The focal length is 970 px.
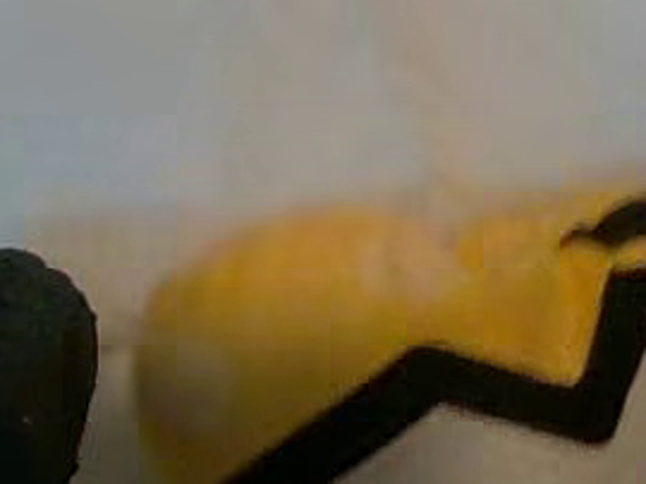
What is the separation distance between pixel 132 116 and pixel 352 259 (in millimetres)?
33

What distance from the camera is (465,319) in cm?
10.3

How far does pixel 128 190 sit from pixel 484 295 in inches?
1.74

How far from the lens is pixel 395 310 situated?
104 millimetres

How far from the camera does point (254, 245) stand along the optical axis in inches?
4.53

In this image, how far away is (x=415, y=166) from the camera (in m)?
0.127

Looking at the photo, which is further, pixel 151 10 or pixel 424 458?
pixel 151 10

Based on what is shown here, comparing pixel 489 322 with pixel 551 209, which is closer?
pixel 489 322

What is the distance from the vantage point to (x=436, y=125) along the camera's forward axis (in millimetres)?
130

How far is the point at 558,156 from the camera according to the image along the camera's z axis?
5.34 inches

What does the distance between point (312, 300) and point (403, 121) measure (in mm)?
34

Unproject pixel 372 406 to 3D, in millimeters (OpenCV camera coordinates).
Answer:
(5, 17, 99)

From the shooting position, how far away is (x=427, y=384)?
0.099 meters

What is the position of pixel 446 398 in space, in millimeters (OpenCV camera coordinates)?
(12, 16, 99)

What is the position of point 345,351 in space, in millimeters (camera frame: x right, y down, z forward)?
(2, 11, 101)

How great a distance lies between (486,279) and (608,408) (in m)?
0.020

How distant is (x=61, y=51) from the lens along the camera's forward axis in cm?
11.7

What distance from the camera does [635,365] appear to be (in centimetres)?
10.0

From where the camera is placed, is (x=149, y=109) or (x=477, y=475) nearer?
(x=477, y=475)

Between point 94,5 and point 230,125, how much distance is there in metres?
0.022
